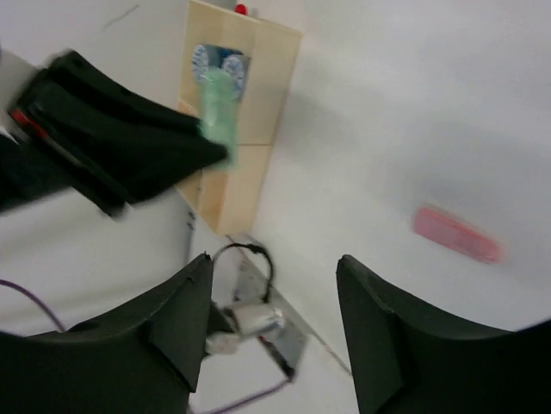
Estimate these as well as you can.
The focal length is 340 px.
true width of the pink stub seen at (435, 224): 2.8 cm
